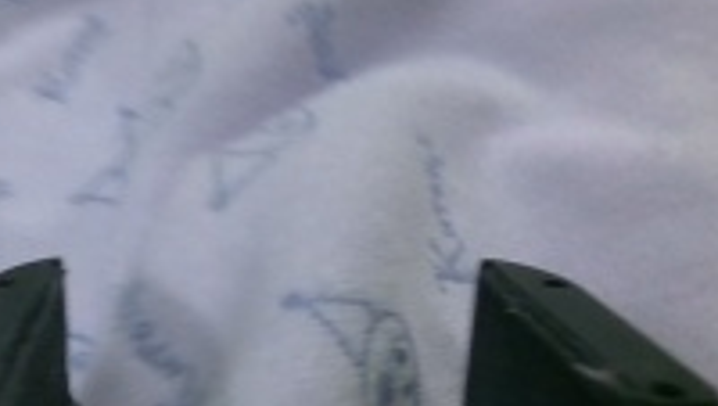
Query: Can you tell me whether the spot at (227, 109) or the spot at (622, 174) is closer to the camera?
Result: spot at (622, 174)
Query: Can you tell me whether the spot at (339, 353) or the spot at (339, 167) is closer to the camera?
Result: spot at (339, 353)
Query: Compute the depth of the spot at (288, 62) in camera coordinates. Answer in m.
Result: 0.150
